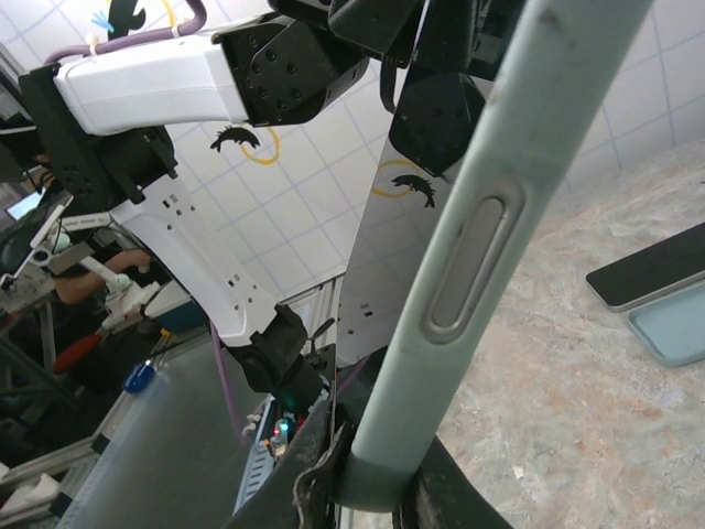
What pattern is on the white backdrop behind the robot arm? A grid of thin blue lines
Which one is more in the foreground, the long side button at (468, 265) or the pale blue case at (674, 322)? the long side button
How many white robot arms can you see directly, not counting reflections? There is one white robot arm.
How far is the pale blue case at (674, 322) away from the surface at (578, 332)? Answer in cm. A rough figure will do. about 8 cm
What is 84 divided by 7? 84 divided by 7 is 12.
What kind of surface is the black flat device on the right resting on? A marbled tabletop
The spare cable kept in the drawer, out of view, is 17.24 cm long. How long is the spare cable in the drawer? 17.24 cm
